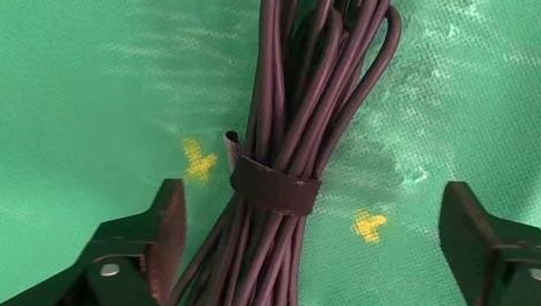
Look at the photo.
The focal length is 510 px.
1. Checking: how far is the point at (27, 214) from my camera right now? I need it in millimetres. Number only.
187
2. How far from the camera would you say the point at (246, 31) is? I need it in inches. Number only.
6.6
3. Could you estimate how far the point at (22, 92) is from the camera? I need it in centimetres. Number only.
17.8
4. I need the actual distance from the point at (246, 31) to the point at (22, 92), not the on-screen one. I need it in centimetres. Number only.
8.1
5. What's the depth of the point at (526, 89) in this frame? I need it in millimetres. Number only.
165
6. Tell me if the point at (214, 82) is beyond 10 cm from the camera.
Yep
